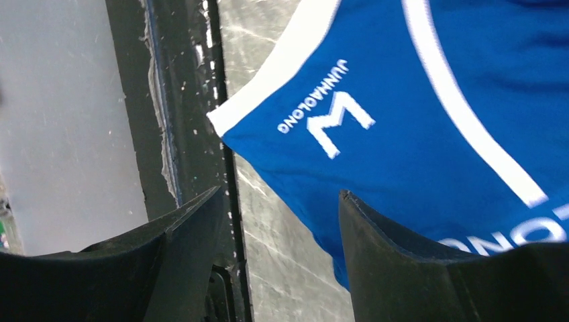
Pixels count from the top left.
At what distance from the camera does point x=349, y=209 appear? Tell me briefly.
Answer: Somewhere near 12cm.
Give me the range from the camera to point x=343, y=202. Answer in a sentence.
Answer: Its depth is about 13cm.
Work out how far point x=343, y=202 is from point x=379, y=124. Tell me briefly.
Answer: Best guess: 6cm.
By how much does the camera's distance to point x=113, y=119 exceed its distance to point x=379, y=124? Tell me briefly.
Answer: Around 13cm deeper.
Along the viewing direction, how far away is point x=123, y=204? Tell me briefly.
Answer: Somewhere near 33cm.
